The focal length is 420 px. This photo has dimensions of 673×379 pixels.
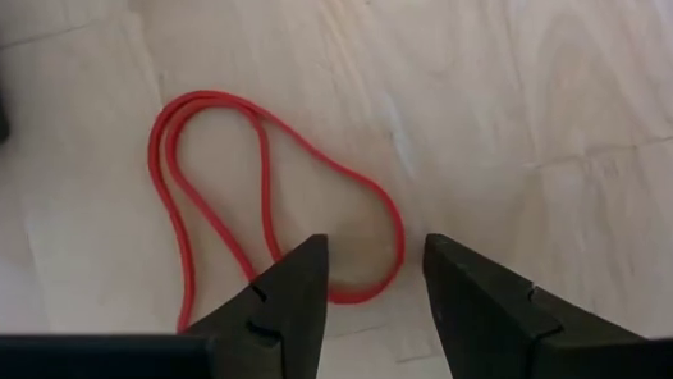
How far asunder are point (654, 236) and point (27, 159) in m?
0.157

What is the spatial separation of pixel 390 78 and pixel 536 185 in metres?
0.044

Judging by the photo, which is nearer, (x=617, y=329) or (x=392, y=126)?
(x=617, y=329)

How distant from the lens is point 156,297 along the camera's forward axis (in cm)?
10.7

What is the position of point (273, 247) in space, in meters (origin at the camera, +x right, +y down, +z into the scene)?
(-0.016, 0.014, 0.104)

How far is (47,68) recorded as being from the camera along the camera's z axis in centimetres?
10.0

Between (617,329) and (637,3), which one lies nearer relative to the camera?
(617,329)

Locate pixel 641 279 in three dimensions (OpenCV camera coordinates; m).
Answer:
(0.075, 0.022, 0.102)

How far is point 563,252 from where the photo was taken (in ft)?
0.335

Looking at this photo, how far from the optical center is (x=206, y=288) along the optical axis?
0.106 meters

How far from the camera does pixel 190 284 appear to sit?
0.344 ft

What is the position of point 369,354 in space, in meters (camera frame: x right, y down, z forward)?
(0.008, 0.042, 0.107)

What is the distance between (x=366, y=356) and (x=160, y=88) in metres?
0.084

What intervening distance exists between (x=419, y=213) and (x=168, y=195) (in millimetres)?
62

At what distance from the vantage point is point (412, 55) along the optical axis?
98 millimetres

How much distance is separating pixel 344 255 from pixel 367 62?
4.7cm

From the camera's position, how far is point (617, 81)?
9.7cm

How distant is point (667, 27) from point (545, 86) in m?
0.031

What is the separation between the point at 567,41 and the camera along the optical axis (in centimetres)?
9.6

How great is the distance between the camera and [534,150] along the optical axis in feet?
0.326

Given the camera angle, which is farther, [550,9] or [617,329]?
[550,9]

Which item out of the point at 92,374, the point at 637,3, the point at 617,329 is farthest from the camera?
the point at 637,3

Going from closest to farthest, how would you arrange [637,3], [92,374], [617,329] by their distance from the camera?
[92,374], [617,329], [637,3]
